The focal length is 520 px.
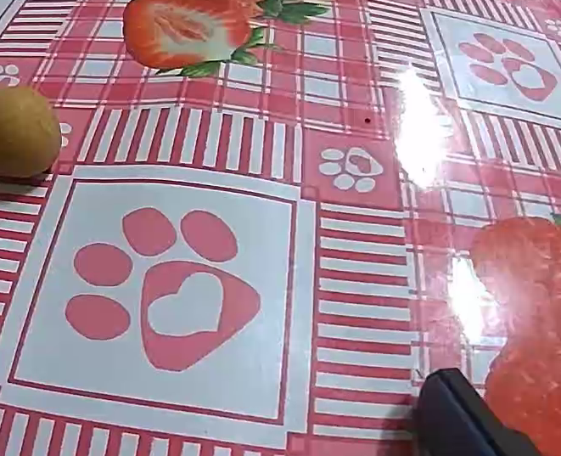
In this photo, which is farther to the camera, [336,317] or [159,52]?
[159,52]

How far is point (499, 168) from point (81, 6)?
176 mm

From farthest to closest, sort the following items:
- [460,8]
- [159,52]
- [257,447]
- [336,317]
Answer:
[460,8] > [159,52] > [336,317] > [257,447]

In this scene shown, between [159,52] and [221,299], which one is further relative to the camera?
[159,52]

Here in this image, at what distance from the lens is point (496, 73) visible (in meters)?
0.201

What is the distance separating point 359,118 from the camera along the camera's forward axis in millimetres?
171

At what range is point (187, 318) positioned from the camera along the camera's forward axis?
12.1 centimetres

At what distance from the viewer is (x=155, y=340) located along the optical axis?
0.117 metres

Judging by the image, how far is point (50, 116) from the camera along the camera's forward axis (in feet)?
0.440

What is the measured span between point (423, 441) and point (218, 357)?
2.03 inches

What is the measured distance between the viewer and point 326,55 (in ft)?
0.623

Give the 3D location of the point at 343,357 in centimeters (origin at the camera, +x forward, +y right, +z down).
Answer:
(12.2, 1.6, 3.1)

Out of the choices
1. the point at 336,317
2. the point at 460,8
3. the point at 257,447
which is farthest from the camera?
the point at 460,8

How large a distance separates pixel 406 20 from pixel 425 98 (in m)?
0.054

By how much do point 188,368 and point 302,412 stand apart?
28 mm

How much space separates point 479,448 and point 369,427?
0.033 metres

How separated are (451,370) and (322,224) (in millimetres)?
55

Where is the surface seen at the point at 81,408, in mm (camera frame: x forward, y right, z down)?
(105, -43, 40)

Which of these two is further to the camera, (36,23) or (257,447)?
(36,23)

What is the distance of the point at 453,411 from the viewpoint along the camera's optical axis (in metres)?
0.096

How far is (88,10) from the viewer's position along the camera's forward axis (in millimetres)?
194

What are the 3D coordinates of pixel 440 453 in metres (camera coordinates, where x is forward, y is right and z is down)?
(0.100, 0.035, 0.047)

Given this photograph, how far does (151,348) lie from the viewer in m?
0.116
